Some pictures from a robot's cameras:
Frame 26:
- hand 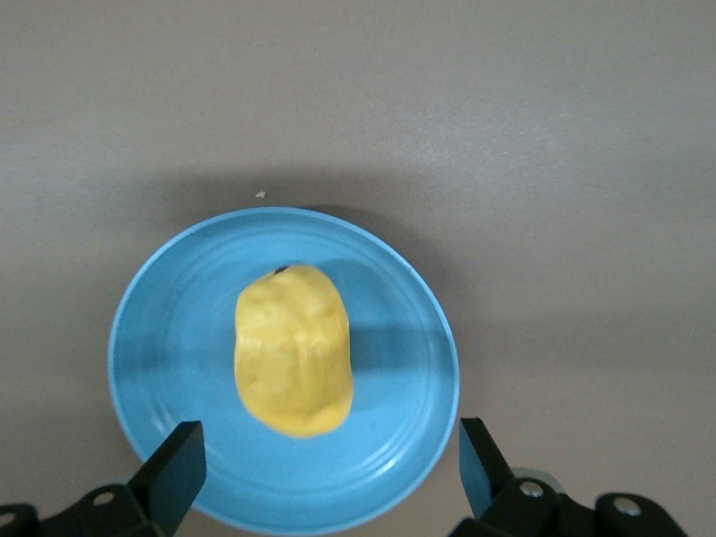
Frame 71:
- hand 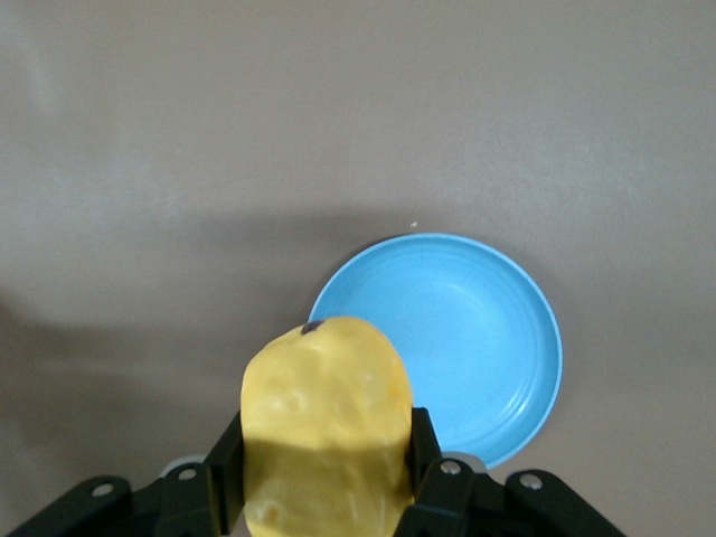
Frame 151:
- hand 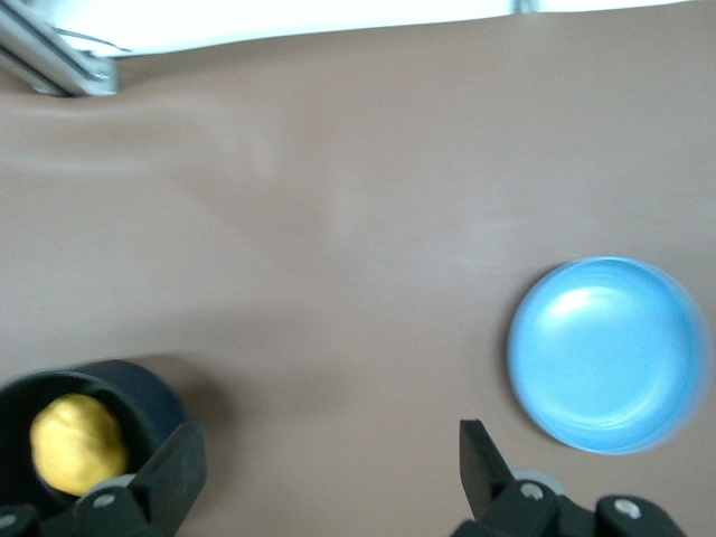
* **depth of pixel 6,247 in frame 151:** 0.439 m
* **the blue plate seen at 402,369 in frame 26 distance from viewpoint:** 0.253 m
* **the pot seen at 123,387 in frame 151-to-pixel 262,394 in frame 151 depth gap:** 0.073 m
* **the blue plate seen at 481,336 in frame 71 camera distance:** 0.341 m
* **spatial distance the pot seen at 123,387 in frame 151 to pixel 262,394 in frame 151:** 0.130 m
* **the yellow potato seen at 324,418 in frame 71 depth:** 0.124 m
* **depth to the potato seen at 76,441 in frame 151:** 0.373 m
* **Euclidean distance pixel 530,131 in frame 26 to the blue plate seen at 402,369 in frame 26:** 0.150 m
